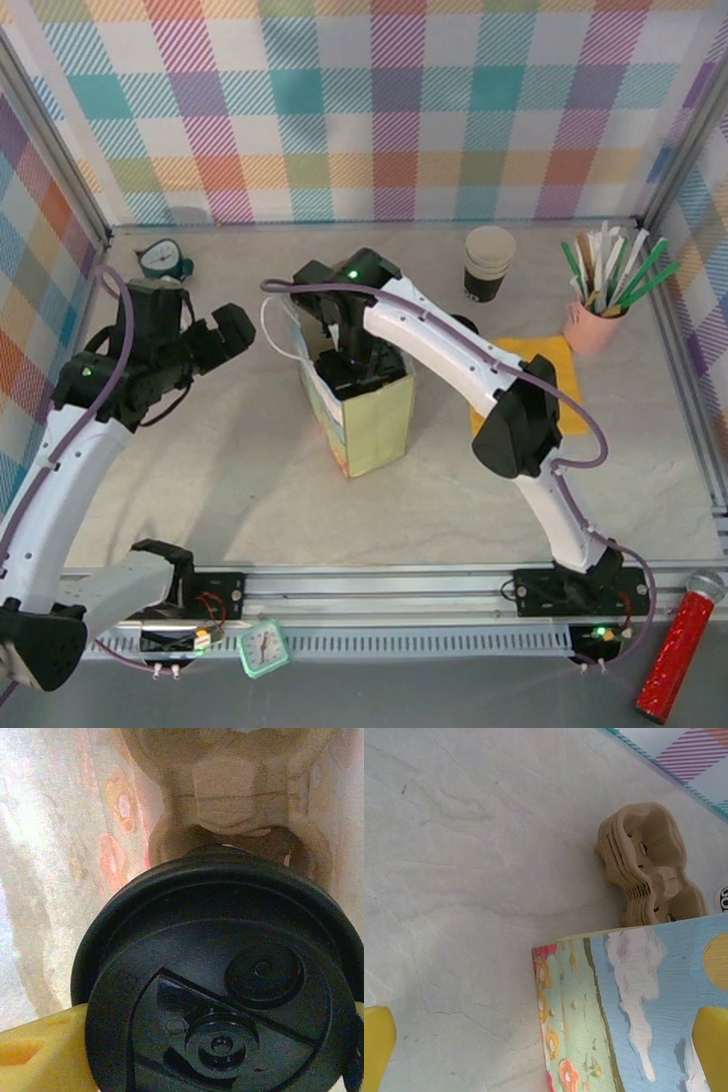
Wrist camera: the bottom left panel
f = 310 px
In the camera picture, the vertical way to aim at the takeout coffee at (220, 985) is up.
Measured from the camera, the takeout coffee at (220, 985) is 81 millimetres away.
